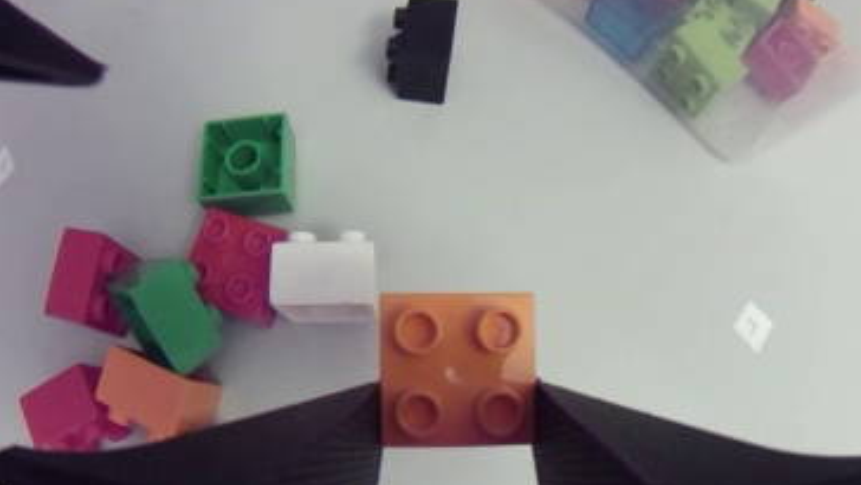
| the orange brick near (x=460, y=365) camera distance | 0.103 metres |
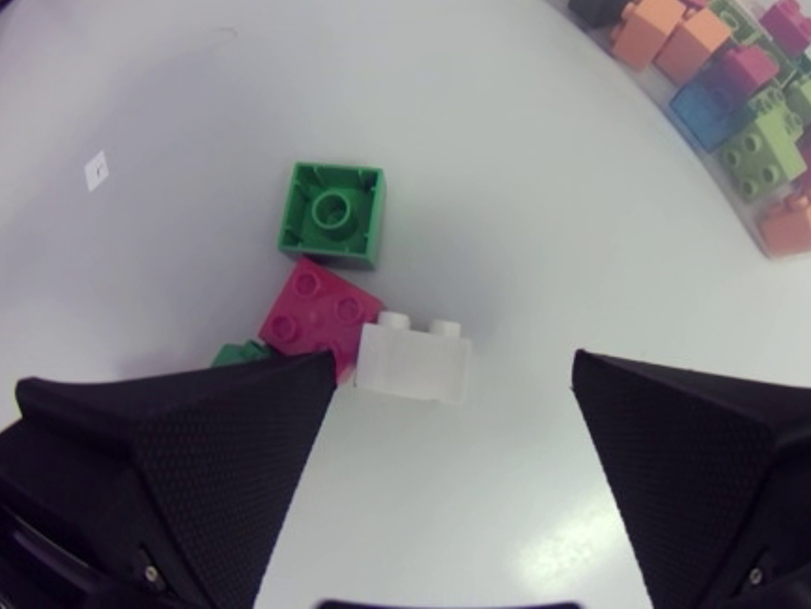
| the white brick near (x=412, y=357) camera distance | 0.117 metres |
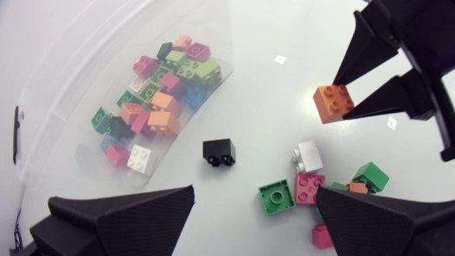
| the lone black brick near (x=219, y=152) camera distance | 0.205 metres |
